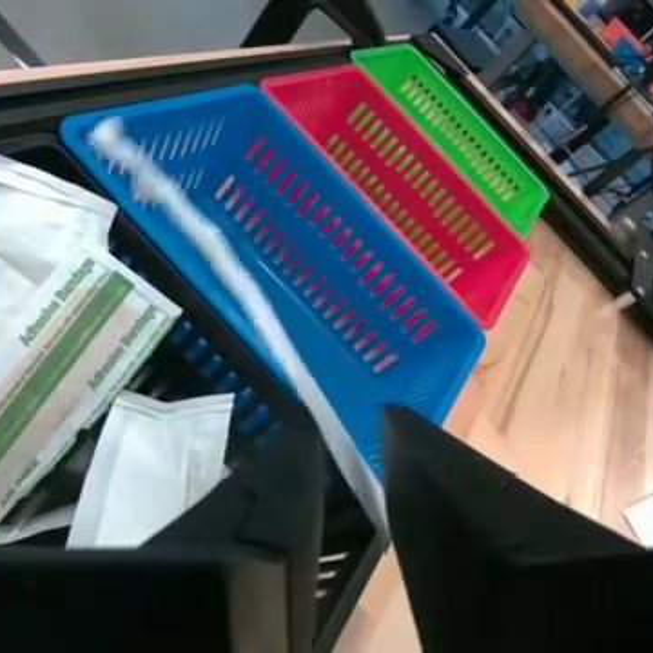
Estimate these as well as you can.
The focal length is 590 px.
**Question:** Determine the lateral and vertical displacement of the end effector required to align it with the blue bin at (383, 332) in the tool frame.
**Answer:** Right: 2.7 cm, down: 3.8 cm

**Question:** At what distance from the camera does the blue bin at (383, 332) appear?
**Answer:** About 27.4 cm

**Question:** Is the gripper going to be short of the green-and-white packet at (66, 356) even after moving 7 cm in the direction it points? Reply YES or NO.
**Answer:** NO

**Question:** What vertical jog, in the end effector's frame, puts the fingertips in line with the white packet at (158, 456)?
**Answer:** Down: 2.2 cm

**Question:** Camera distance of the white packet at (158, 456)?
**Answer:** About 14.3 cm

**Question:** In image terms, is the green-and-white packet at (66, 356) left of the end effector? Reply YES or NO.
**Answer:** YES

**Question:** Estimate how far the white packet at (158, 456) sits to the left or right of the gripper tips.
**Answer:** Left: 4.5 cm

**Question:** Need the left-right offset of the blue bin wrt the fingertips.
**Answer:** Right: 2.7 cm

